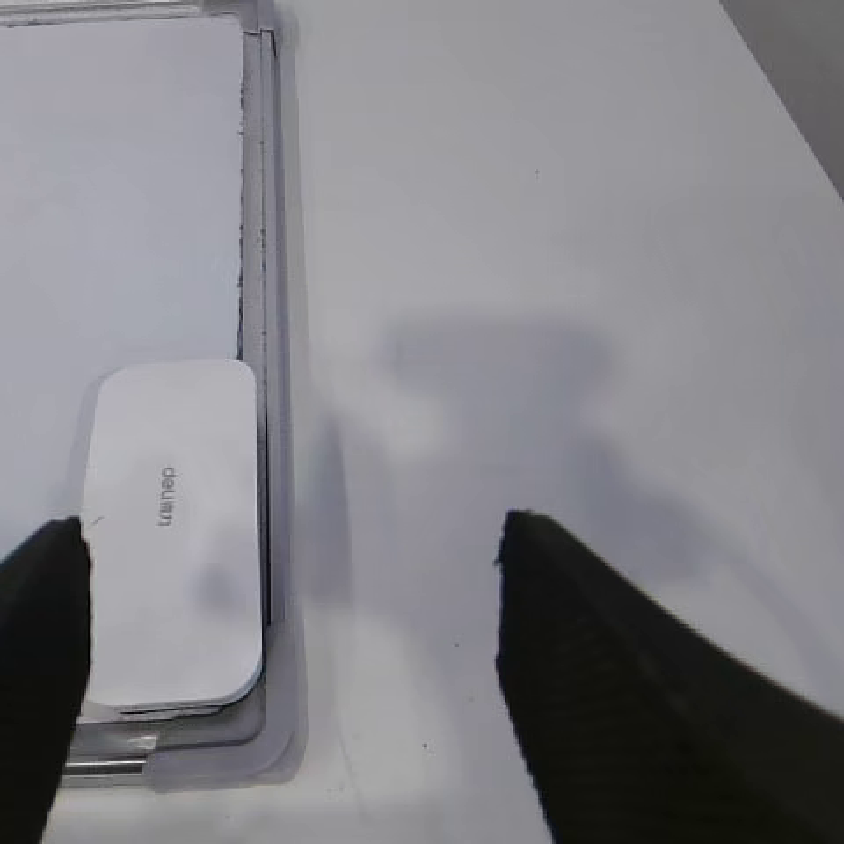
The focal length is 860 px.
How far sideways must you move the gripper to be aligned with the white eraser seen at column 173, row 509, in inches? left: 1.5
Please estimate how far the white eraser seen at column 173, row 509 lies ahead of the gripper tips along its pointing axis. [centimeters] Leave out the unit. 15.3
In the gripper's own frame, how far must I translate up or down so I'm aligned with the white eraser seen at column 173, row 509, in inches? down: 3.4
